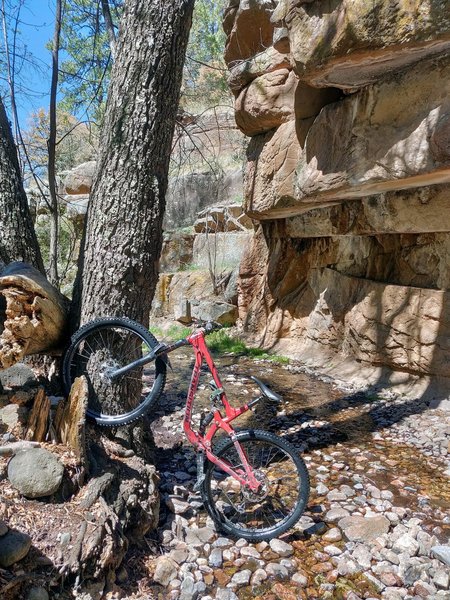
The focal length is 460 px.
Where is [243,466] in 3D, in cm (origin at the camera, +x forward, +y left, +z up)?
(296, -12, -107)

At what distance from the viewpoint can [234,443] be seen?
2943 millimetres

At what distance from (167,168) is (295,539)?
2712 mm

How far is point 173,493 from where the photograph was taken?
11.2 feet

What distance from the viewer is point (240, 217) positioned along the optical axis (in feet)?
47.3

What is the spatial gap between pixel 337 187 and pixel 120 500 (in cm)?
398

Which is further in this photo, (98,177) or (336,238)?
(336,238)

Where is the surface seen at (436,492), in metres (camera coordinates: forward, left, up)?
(3.55, -1.63, -1.49)

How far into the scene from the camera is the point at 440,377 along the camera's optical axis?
555 cm

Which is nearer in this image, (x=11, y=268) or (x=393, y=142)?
(x=11, y=268)

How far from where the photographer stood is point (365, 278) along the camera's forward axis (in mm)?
7051

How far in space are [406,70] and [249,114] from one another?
349 cm

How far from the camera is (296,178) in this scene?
6.12m

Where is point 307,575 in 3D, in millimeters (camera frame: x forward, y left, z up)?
(2674, -480, -1602)

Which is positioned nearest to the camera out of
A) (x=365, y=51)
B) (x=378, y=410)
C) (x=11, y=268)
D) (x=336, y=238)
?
(x=11, y=268)

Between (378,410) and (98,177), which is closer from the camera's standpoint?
(98,177)

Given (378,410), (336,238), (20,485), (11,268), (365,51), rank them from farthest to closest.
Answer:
(336,238) > (378,410) > (365,51) > (11,268) > (20,485)

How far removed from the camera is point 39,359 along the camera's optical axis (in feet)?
11.9

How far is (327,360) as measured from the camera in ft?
24.5

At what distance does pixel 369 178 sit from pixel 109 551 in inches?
161

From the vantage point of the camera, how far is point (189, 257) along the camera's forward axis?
15.1m

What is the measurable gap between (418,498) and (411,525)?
0.43 metres

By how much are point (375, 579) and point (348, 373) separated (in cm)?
428
